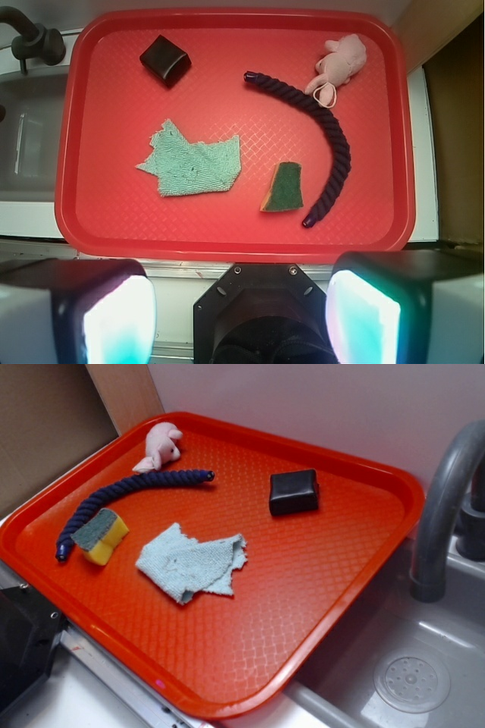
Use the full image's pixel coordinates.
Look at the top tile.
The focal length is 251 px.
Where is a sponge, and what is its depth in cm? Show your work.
Location: (284, 188)
Opposite edges: (280, 164), (282, 211)
Size in the image = sqrt((282 - 280)^2 + (211 - 164)^2) = 47 px
Physical size ≈ 5.1 cm
Distance = focal length * physical size / size in the image = 251 * 5.1 / 47 = 27.2 cm
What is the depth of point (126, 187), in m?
0.300
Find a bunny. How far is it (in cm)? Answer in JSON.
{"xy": [338, 67], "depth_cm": 28.1}
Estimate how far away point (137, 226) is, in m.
0.294
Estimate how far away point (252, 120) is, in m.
0.302
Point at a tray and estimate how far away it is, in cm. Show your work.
Location: (228, 231)
Opposite edges: (61, 133), (410, 137)
Size in the image = sqrt((410 - 61)^2 + (137 - 133)^2) = 349 px
Physical size ≈ 41.5 cm
Distance = focal length * physical size / size in the image = 251 * 41.5 / 349 = 29.8 cm
